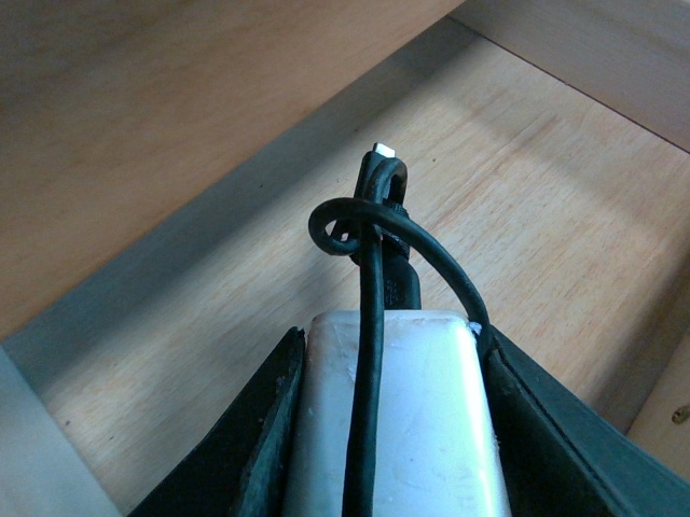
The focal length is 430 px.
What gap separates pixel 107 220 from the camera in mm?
98

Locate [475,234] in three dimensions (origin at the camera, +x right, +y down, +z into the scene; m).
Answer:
(0.068, -0.016, 0.223)

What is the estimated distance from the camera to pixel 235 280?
0.752 ft

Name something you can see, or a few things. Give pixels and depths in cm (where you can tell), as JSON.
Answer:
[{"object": "black cable", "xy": [367, 357]}, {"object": "connector", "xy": [380, 151]}, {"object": "charger", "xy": [399, 421], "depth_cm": 7.6}]

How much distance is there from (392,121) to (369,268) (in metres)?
0.196

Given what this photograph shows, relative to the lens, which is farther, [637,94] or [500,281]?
[637,94]

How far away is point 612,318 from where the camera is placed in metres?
0.200

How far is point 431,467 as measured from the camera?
0.071 meters

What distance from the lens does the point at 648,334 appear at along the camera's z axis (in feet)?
0.642

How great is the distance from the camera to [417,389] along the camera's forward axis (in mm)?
79

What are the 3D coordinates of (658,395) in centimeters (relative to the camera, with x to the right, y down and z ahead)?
(13.0, 5.4, 17.6)

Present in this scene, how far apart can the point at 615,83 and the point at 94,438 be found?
328 millimetres

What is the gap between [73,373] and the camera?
19.8 centimetres

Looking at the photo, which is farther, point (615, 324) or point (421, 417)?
point (615, 324)

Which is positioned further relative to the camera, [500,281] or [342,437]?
[500,281]

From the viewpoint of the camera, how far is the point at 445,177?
9.50 inches

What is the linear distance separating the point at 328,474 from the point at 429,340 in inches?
1.23

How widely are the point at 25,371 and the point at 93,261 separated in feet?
0.448
